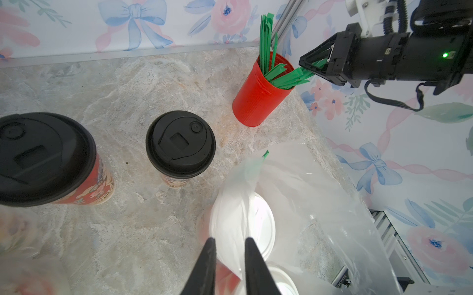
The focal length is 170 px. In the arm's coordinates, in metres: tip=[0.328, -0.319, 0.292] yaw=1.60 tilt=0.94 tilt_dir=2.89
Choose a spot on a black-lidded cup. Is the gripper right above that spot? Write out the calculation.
Black-lidded cup: at (181, 145)
Spot straight below the gripper: (183, 233)
Error right in the picture ≈ -0.031 m
Error up in the picture ≈ 0.096 m
Picture right, in the arm's axes = (cos(yaw), sin(yaw)) = (cos(1.60), sin(1.60)) = (-0.029, 1.000)
Picture up, in the arm's axes = (-sin(yaw), cos(yaw)) = (-1.000, -0.029)
Move = error right × picture right + error up × picture up = -0.031 × (-0.029, 1.000) + 0.096 × (-1.000, -0.029) = (-0.095, -0.034) m
New position = tip + move = (0.328, -0.319) + (-0.095, -0.034) = (0.233, -0.353) m
Length of the move = √((-0.095)² + (-0.034)²) = 0.101 m
Lined up (within 0.02 m)? 0.101 ≥ 0.02, so no
